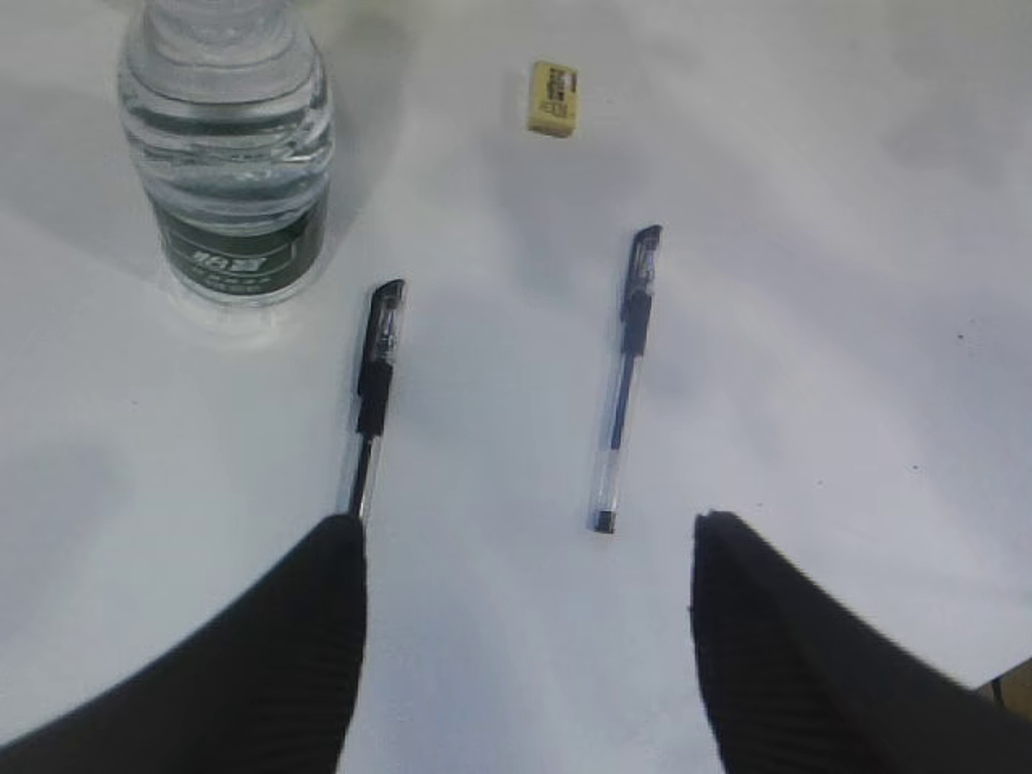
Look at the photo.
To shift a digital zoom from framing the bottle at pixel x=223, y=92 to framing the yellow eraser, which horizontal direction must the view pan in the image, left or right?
Right
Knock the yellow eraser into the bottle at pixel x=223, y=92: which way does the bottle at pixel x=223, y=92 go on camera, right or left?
Left
